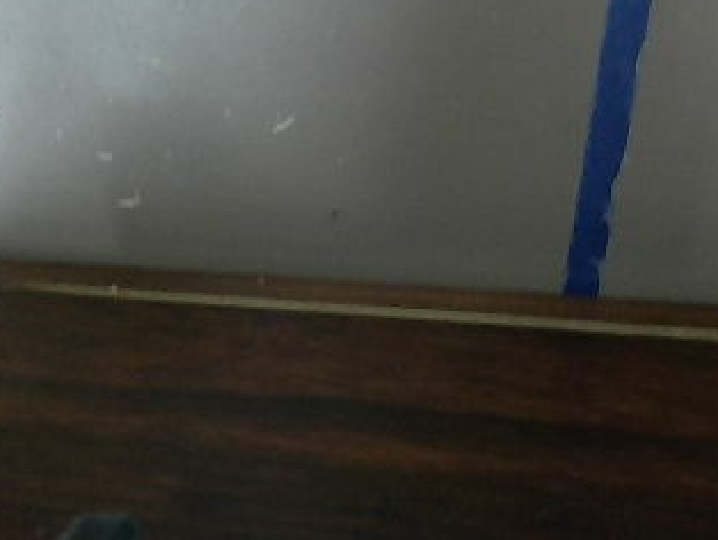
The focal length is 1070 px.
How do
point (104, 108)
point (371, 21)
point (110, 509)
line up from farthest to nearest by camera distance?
point (104, 108), point (371, 21), point (110, 509)

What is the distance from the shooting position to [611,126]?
0.870ft

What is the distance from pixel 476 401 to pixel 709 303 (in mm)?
76

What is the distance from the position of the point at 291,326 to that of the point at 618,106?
0.102 metres

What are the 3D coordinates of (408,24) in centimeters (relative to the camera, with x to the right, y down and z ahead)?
(1.2, -6.0, 25.8)

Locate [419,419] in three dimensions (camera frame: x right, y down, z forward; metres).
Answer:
(0.014, 0.036, 0.256)

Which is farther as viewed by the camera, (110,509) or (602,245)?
(602,245)

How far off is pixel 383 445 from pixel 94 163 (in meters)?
0.113

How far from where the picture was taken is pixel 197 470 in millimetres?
242

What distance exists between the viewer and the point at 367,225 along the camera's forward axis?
0.955ft

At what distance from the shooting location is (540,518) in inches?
9.05

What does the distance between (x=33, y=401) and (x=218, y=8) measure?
0.349ft

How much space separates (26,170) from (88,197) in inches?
0.72

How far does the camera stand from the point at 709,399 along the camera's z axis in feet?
0.860

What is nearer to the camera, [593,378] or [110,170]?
[593,378]

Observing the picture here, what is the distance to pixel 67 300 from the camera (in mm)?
295

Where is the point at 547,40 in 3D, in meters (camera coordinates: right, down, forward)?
(0.045, -0.055, 0.255)

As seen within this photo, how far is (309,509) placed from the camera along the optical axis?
0.233 meters

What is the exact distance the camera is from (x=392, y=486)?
0.781ft

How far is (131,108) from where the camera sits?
0.282m

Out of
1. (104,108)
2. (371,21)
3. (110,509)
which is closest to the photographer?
(110,509)

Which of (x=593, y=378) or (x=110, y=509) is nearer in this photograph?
(x=110, y=509)

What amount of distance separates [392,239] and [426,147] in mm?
30
